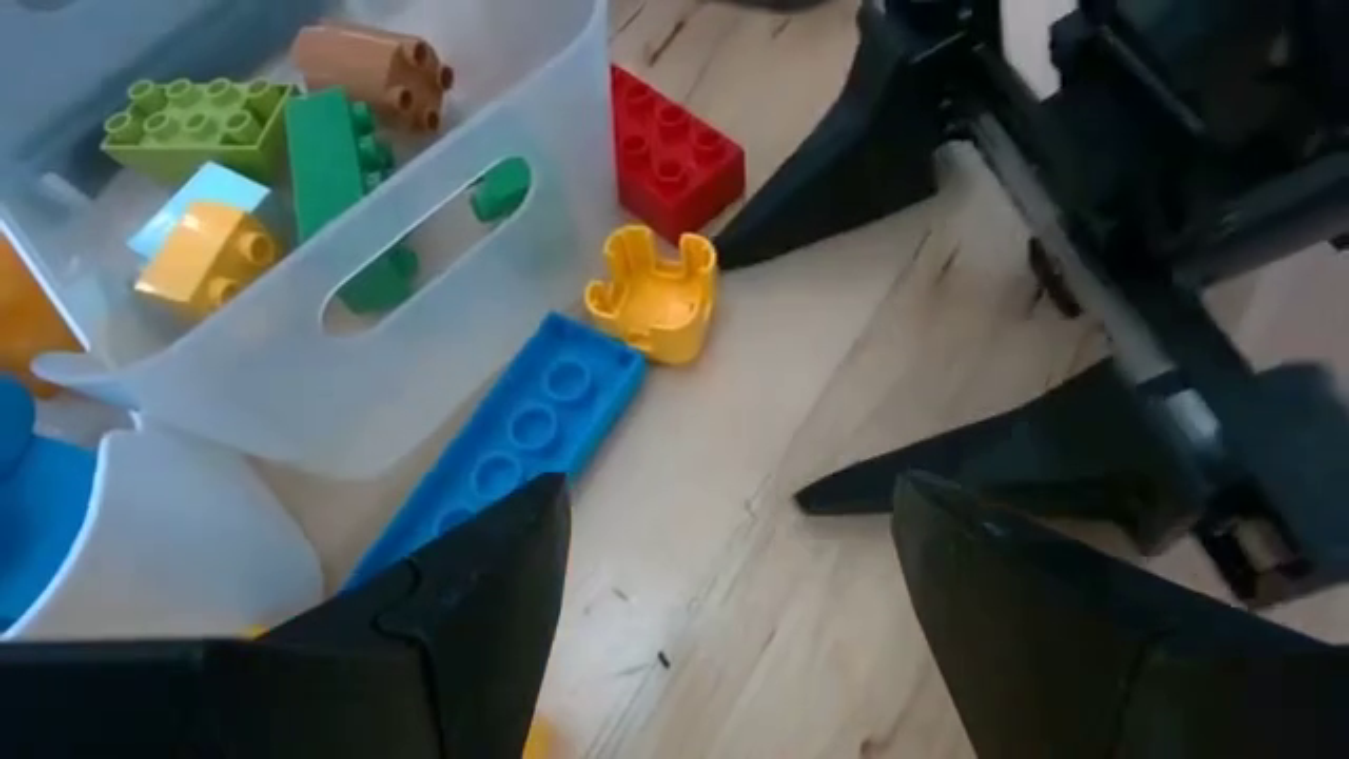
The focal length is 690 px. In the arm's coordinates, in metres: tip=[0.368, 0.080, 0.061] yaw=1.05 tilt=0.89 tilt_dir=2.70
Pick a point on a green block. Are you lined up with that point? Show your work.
Green block: pixel (190, 125)
Going straight down, the gripper lands at: (750, 607)
Gap right in the picture ≈ -0.182 m
Gap up in the picture ≈ 0.156 m
Picture right, in the arm's axes = (cos(yaw), sin(yaw)) = (cos(1.05), sin(1.05)) = (0.498, 0.867)
Picture up, in the arm's axes = (-sin(yaw), cos(yaw)) = (-0.867, 0.498)
Move = gap right × picture right + gap up × picture up = -0.182 × (0.498, 0.867) + 0.156 × (-0.867, 0.498) = (-0.226, -0.080) m
Target = tip + move = (0.368, 0.080) + (-0.226, -0.080) = (0.142, 0.000) m
Distance to move = √((-0.226)² + (-0.080)²) = 0.240 m
Lined up (within 0.02 m)? 0.240 ≥ 0.02, so no
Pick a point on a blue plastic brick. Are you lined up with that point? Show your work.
Blue plastic brick: pixel (551, 410)
Going straight down, the gripper lands at: (750, 607)
Gap right in the picture ≈ -0.051 m
Gap up in the picture ≈ 0.048 m
Picture right, in the arm's axes = (cos(yaw), sin(yaw)) = (cos(1.05), sin(1.05)) = (0.498, 0.867)
Picture up, in the arm's axes = (-sin(yaw), cos(yaw)) = (-0.867, 0.498)
Move = gap right × picture right + gap up × picture up = -0.051 × (0.498, 0.867) + 0.048 × (-0.867, 0.498) = (-0.067, -0.020) m
Target = tip + move = (0.368, 0.080) + (-0.067, -0.020) = (0.301, 0.060) m
Distance to move = √((-0.067)² + (-0.020)²) = 0.070 m
Lined up (within 0.02 m)? 0.070 ≥ 0.02, so no
